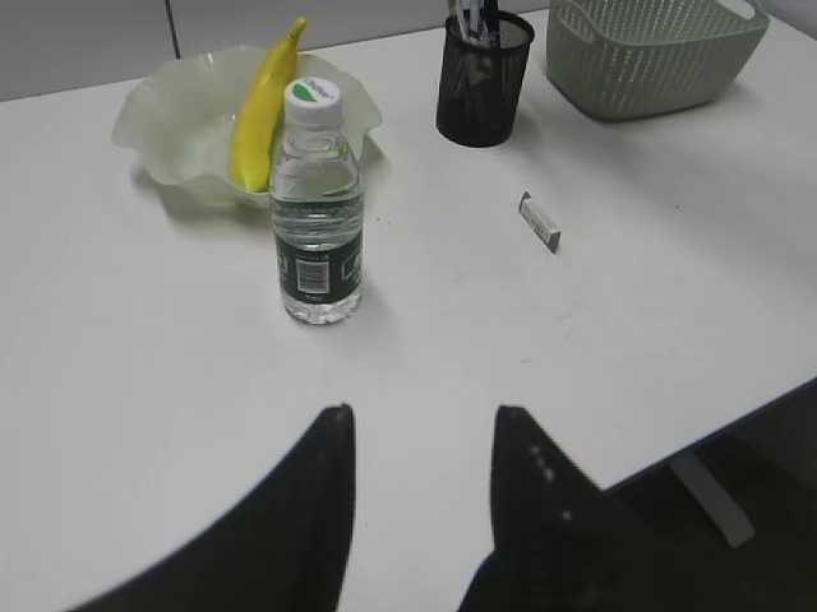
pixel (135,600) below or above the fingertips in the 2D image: below
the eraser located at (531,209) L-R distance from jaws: right 9.9 centimeters
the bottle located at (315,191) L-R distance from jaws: left 5.9 centimeters
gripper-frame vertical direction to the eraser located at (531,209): down
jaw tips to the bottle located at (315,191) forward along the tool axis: 26.3 centimeters
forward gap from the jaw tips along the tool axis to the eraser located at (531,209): 42.3 centimeters
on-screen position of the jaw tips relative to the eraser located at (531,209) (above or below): below
